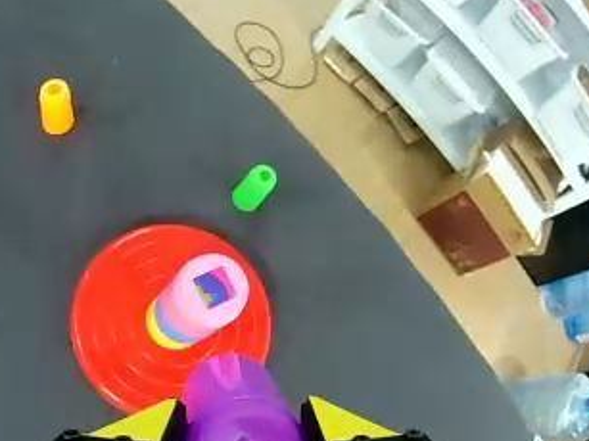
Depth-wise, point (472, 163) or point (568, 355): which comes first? Point (472, 163)
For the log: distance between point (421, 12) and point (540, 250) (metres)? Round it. 1.0 meters
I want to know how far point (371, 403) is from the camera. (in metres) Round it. 0.4 meters
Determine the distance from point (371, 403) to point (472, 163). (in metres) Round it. 1.2 meters
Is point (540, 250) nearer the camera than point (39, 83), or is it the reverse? Point (39, 83)
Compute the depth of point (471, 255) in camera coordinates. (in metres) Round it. 1.5 meters
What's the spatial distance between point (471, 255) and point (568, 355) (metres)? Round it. 1.1 meters
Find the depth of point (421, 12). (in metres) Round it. 1.5 meters
